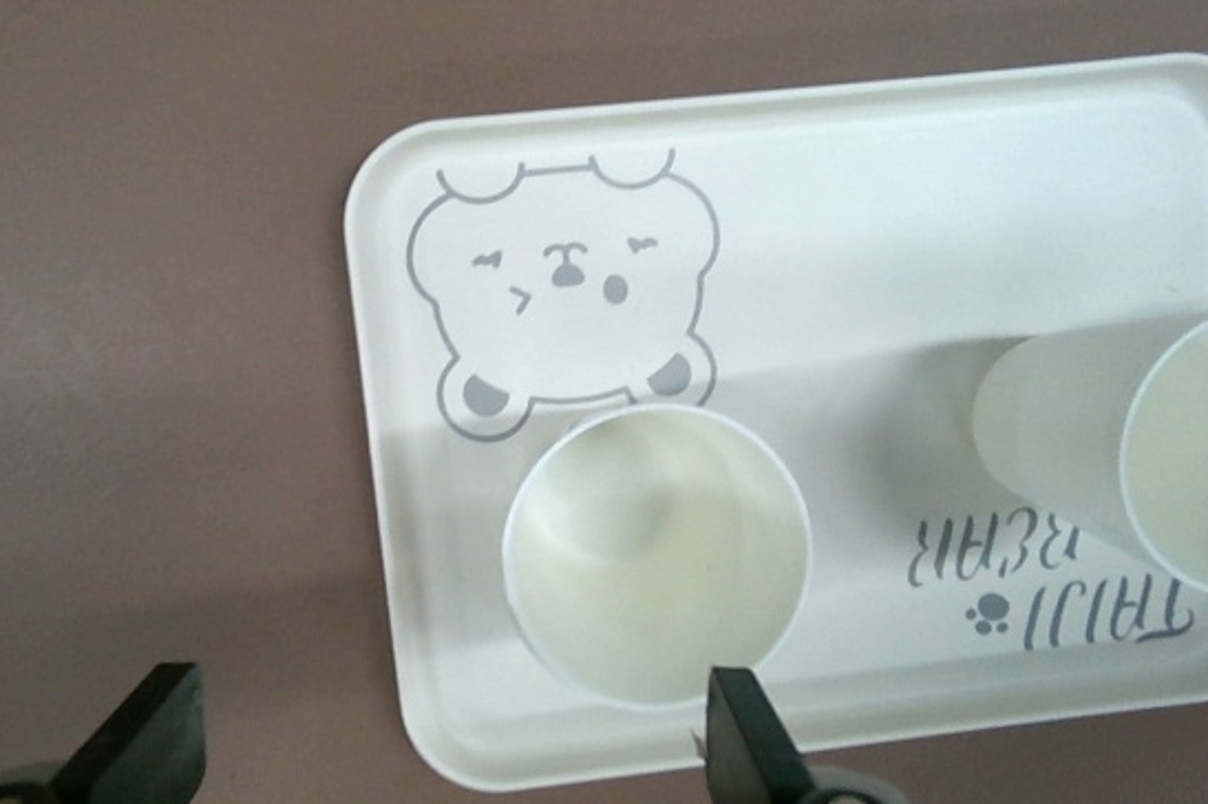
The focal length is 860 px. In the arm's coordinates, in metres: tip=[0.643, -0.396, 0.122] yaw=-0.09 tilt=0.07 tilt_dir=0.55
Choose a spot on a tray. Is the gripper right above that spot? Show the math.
Tray: pixel (807, 263)
Where the gripper would land: (459, 559)
Gap right in the image: about 0.119 m
Gap up in the image: about 0.096 m
Image right, in the arm's axes = (cos(yaw), sin(yaw)) = (cos(-0.09), sin(-0.09)) = (0.996, -0.090)
Image up, in the arm's axes = (-sin(yaw), cos(yaw)) = (0.090, 0.996)
Move = gap right * image right + gap up * image up = 0.119 * (0.996, -0.090) + 0.096 * (0.090, 0.996) = (0.127, 0.085) m
Target = tip + move = (0.643, -0.396) + (0.127, 0.085) = (0.770, -0.311) m
Length of the move = sqrt(0.127^2 + 0.085^2) = 0.153 m
Lined up (within 0.02 m)? 0.153 >= 0.02, so no
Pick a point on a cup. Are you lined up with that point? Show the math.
Cup: pixel (657, 544)
Where the gripper would land: (459, 559)
Gap right in the image: about 0.067 m
Gap up in the image: about 0.003 m
Image right, in the arm's axes = (cos(yaw), sin(yaw)) = (cos(-0.09), sin(-0.09)) = (0.996, -0.090)
Image up, in the arm's axes = (-sin(yaw), cos(yaw)) = (0.090, 0.996)
Move = gap right * image right + gap up * image up = 0.067 * (0.996, -0.090) + 0.003 * (0.090, 0.996) = (0.067, -0.003) m
Target = tip + move = (0.643, -0.396) + (0.067, -0.003) = (0.710, -0.399) m
Length of the move = sqrt(0.067^2 + (-0.003)^2) = 0.067 m
Lined up (within 0.02 m)? 0.067 >= 0.02, so no
